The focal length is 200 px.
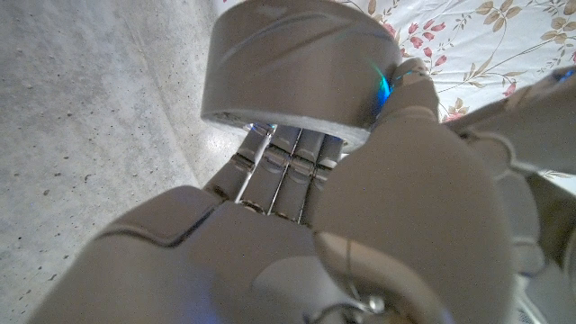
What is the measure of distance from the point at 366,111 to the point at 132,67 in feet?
1.762

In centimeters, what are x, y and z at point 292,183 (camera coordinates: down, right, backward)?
(0.7, 0.0, -11.2)

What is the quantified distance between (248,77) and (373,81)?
0.191 ft

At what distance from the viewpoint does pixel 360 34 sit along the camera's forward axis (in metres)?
0.088

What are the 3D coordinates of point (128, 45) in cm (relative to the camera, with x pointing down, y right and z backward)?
(-23.9, -34.2, -41.9)

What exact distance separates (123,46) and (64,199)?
0.958ft

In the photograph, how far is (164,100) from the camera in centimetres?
51.9

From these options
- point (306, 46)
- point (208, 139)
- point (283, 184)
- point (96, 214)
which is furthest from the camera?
point (208, 139)

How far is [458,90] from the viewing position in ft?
1.603

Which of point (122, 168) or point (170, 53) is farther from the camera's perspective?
point (170, 53)

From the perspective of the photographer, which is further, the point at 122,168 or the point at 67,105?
the point at 122,168

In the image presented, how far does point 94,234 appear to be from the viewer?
1.313 feet

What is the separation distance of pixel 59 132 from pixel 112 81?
0.129 metres

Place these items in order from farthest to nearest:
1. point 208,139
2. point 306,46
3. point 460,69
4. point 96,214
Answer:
point 208,139 → point 460,69 → point 96,214 → point 306,46

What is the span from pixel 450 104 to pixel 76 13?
79.1 centimetres

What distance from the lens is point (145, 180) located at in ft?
1.629

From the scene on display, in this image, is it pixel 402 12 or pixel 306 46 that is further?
pixel 402 12

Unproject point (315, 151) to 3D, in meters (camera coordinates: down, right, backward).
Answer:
(-0.010, 0.014, -0.121)

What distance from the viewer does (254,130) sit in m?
0.122

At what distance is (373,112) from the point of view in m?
0.099

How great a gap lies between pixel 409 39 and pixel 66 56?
662 mm

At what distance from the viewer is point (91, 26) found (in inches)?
13.97

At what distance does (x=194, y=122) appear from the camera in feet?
2.096
